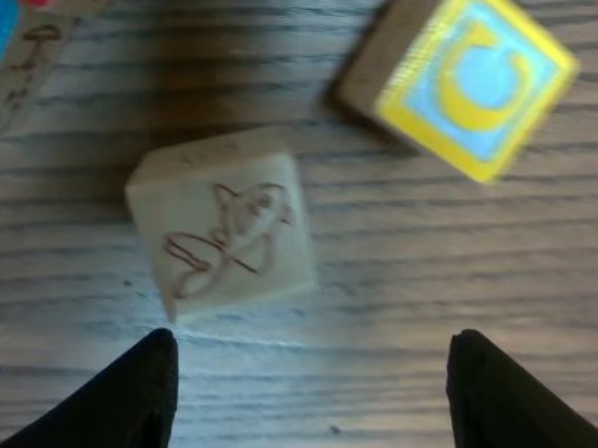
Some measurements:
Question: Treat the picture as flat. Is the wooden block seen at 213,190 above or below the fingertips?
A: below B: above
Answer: B

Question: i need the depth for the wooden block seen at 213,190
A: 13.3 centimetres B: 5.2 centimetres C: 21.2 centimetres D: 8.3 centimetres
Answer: D

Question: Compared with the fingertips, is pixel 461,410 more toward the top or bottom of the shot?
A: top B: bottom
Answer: B

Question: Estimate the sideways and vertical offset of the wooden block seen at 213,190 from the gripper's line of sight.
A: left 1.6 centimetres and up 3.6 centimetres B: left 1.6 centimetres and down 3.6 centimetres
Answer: A

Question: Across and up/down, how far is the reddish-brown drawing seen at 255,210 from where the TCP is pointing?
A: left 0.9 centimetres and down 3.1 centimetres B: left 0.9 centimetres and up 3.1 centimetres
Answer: B

